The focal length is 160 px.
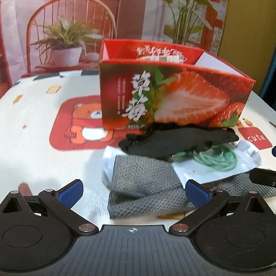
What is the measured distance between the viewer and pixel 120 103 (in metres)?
0.235

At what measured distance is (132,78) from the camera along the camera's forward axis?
0.209 metres

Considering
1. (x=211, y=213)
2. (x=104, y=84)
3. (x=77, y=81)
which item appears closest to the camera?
(x=211, y=213)

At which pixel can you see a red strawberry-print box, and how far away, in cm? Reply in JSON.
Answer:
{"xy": [170, 95], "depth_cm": 23.6}

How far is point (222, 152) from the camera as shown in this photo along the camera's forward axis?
0.222 metres

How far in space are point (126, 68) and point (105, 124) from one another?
3.97 inches

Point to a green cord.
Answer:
(215,160)

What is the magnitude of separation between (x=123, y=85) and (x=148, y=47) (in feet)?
0.754

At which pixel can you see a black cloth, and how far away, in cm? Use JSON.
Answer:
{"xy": [178, 141], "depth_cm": 22.2}

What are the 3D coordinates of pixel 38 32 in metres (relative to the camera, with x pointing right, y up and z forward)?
(-0.408, 0.445, 0.443)

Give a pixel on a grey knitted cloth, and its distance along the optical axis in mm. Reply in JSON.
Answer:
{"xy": [147, 191], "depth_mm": 162}

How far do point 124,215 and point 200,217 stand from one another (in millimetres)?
103

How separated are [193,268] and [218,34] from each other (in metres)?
0.824

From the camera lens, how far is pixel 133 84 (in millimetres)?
216

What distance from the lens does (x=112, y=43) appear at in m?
0.344

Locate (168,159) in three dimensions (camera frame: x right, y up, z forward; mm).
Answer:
(41, -29, 203)

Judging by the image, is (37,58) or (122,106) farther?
(37,58)

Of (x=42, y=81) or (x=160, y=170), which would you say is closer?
(x=160, y=170)

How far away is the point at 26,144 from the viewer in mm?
229

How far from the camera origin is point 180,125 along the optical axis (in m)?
0.275

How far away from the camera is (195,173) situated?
182mm
